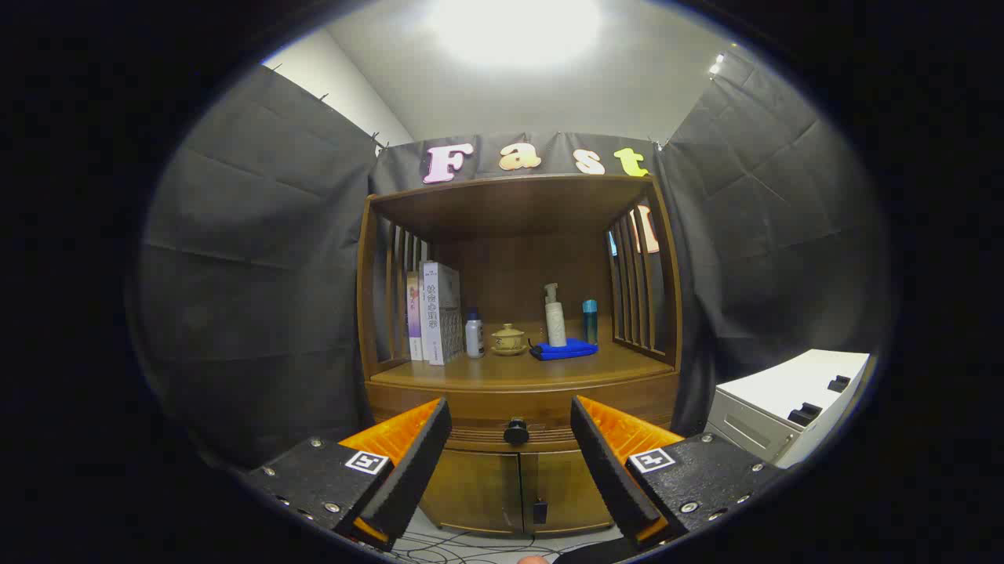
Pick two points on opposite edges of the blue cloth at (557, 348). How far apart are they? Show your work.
Real size ≈ 14.5 cm
Endpoints: (531, 352), (594, 344)
Size in pixels = √((594 - 531)² + (352 - 344)²) = 64 px
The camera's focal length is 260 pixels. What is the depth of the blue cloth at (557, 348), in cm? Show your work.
Distance = focal length · real size / size in pixels = 260 · 14.5 / 64 = 58.9 cm
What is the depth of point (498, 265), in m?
0.745
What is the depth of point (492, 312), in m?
0.734
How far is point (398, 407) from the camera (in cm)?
36.9
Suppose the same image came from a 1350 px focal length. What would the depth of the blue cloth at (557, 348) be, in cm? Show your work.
Distance = focal length · real size / size in pixels = 1350 · 14.5 / 64 = 305.9 cm
